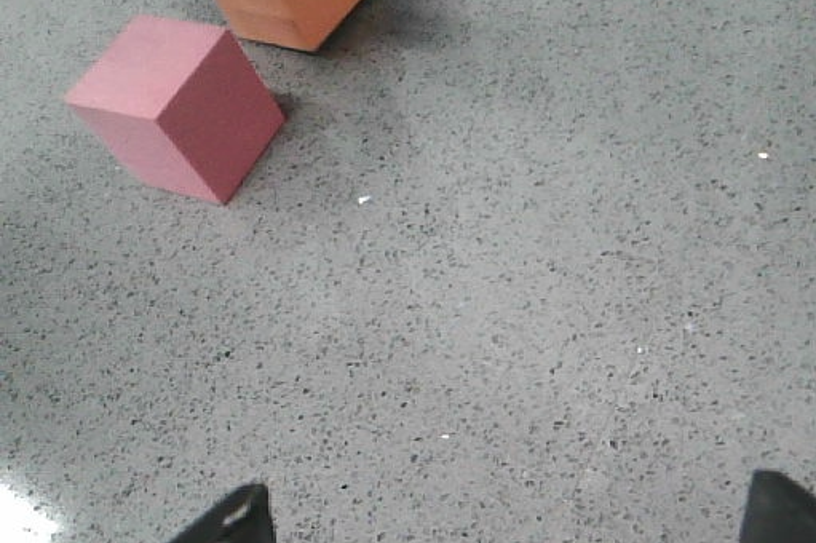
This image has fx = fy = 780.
Prompt: Would the pink cube at [176, 99] have to move leftward in the picture to reach its centre?
Response: no

Prompt: From the camera's perspective, should a hand pushing the orange cube at [272, 5] sideways away from the gripper start on its right or left side?
Response: right

